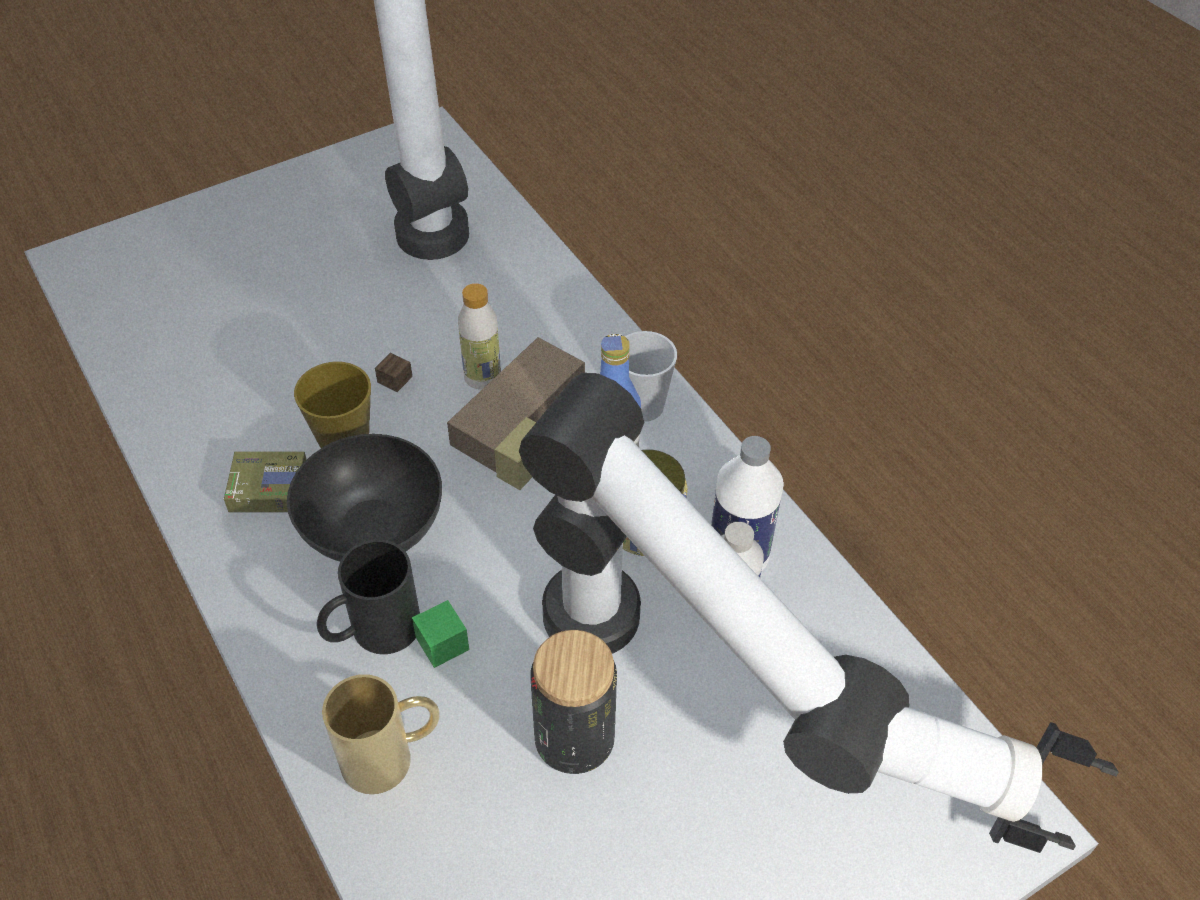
What is the distance between the camera and the box at pixel column 261, row 480?
Answer: 4.8 feet
How far is the mug at pixel column 366, row 717 away from the cup at pixel column 650, row 361?
Answer: 1.8 feet
how far is it the box at pixel column 261, row 480 to point column 450, row 186
Answer: 1.6 feet
